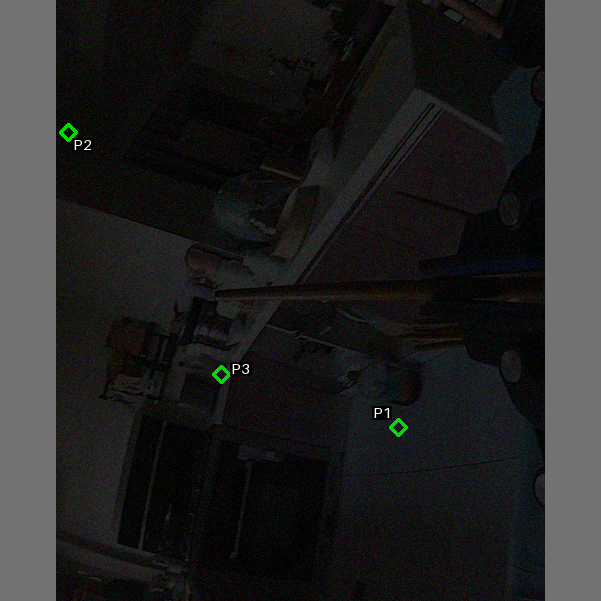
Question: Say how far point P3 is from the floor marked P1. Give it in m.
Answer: 1.09

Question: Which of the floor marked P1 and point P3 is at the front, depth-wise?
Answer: floor marked P1

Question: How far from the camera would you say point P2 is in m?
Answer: 2.29

